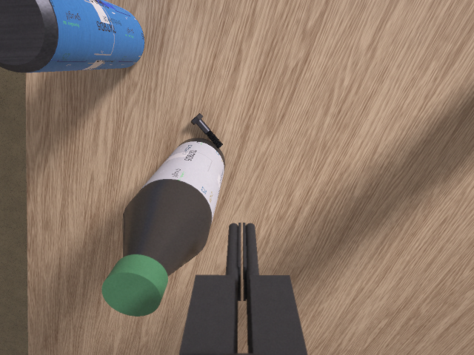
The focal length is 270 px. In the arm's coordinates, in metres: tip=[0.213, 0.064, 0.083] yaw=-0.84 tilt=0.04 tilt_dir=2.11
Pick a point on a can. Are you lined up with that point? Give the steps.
Can: pixel (67, 35)
Spot straight below the gripper: (246, 150)
Offset right in the picture: about -0.099 m
Offset up in the picture: about 0.105 m
Picture right, in the arm's axes = (cos(yaw), sin(yaw)) = (cos(-0.84), sin(-0.84)) = (0.667, -0.745)
Picture up, in the arm's axes = (-sin(yaw), cos(yaw)) = (0.745, 0.667)
Move = offset right * picture right + offset up * picture up = -0.099 * (0.667, -0.745) + 0.105 * (0.745, 0.667) = (0.012, 0.144) m
New position = tip + move = (0.213, 0.064) + (0.012, 0.144) = (0.225, 0.208) m
Length of the move = sqrt(0.012^2 + 0.144^2) = 0.144 m
Lined up (within 0.02 m)? 0.144 >= 0.02, so no
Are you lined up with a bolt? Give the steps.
Bolt: pixel (206, 130)
Spot straight below the gripper: (246, 150)
Offset right in the picture: about -0.042 m
Offset up in the picture: about 0.025 m
Picture right, in the arm's axes = (cos(yaw), sin(yaw)) = (cos(-0.84), sin(-0.84)) = (0.667, -0.745)
Picture up, in the arm's axes = (-sin(yaw), cos(yaw)) = (0.745, 0.667)
Move = offset right * picture right + offset up * picture up = -0.042 * (0.667, -0.745) + 0.025 * (0.745, 0.667) = (-0.009, 0.048) m
New position = tip + move = (0.213, 0.064) + (-0.009, 0.048) = (0.204, 0.112) m
Length of the move = sqrt((-0.009)^2 + 0.048^2) = 0.049 m
Lined up (within 0.02 m)? 0.049 >= 0.02, so no
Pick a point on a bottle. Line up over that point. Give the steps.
Bottle: pixel (165, 226)
Spot straight below the gripper: (246, 150)
Offset right in the picture: about -0.045 m
Offset up in the picture: about 0.002 m
Picture right, in the arm's axes = (cos(yaw), sin(yaw)) = (cos(-0.84), sin(-0.84)) = (0.667, -0.745)
Picture up, in the arm's axes = (-sin(yaw), cos(yaw)) = (0.745, 0.667)
Move = offset right * picture right + offset up * picture up = -0.045 * (0.667, -0.745) + 0.002 * (0.745, 0.667) = (-0.029, 0.035) m
New position = tip + move = (0.213, 0.064) + (-0.029, 0.035) = (0.184, 0.099) m
Length of the move = sqrt((-0.029)^2 + 0.035^2) = 0.045 m
Already lined up (within 0.02 m)? 0.045 >= 0.02, so no
